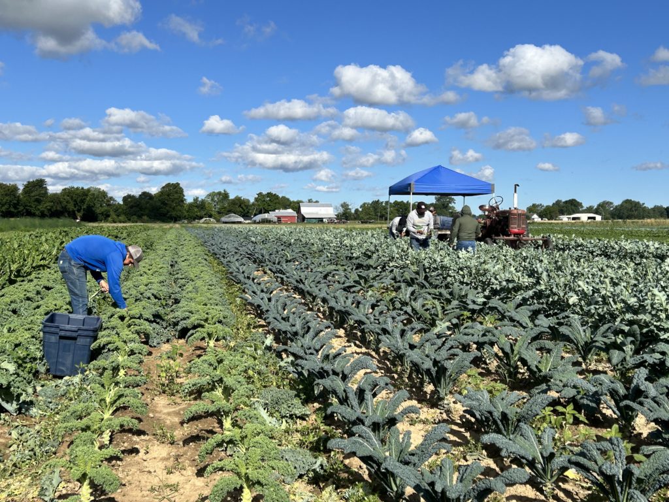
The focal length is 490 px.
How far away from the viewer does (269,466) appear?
314 centimetres

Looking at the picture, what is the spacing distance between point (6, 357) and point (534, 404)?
473 cm

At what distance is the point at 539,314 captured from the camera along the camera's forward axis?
6.78 metres

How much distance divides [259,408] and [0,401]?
2.36m

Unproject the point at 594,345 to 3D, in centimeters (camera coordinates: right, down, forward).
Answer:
(271, 98, 507)

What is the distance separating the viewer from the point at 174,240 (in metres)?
25.6

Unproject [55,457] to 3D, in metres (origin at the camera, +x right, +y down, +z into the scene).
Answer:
(-2.23, 1.65, 3.88)

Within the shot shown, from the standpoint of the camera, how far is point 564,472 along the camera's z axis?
11.3 ft

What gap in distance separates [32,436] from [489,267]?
6635mm

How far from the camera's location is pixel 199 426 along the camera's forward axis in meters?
4.44

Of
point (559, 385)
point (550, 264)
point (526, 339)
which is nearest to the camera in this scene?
point (559, 385)

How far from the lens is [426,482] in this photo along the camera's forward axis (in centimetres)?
279

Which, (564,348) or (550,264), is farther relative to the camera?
(550,264)

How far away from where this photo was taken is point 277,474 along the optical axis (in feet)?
11.2

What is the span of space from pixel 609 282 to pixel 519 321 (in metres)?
1.53

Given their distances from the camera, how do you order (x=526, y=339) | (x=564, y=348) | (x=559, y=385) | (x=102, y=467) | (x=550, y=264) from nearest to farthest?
1. (x=102, y=467)
2. (x=559, y=385)
3. (x=526, y=339)
4. (x=564, y=348)
5. (x=550, y=264)

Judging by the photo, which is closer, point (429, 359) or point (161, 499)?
point (161, 499)

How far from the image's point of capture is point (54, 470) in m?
3.49

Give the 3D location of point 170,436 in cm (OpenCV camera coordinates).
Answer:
(-141, 161, 420)

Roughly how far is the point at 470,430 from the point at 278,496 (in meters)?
2.01

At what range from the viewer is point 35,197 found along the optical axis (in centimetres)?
7431

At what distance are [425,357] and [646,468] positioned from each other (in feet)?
7.12

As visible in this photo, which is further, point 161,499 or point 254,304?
point 254,304
